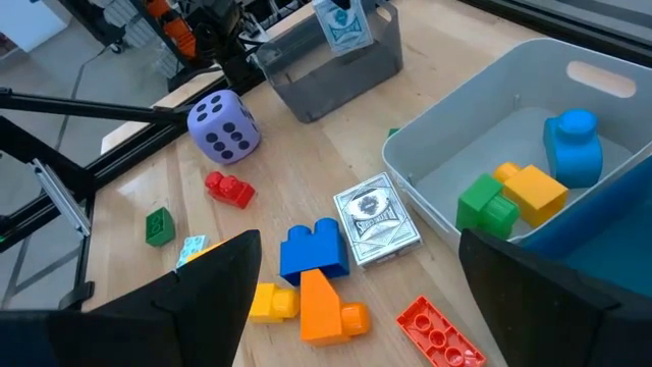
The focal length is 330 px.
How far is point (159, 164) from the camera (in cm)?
59.1
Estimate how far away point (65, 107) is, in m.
0.52
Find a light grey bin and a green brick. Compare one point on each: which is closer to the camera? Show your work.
Light grey bin: at (479, 130), depth ~ 35.6 cm
Green brick: at (159, 224), depth ~ 46.1 cm
Comparison: 35.6 < 46.1
Answer: light grey bin
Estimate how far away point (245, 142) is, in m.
0.48
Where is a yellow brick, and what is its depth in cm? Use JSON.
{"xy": [533, 189], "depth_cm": 27.5}
